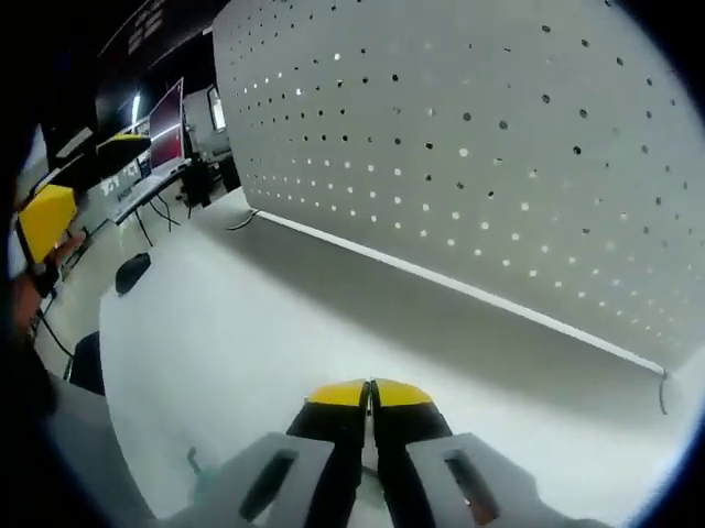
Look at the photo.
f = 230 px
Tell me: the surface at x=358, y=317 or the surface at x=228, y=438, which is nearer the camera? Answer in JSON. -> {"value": "surface at x=228, y=438"}
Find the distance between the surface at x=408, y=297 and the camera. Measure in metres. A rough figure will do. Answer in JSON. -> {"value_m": 0.21}
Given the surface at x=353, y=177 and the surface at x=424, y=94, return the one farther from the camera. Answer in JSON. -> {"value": "surface at x=353, y=177"}
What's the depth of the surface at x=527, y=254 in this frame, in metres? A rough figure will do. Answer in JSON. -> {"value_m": 0.15}
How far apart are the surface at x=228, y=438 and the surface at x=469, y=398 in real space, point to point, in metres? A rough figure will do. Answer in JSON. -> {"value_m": 0.18}
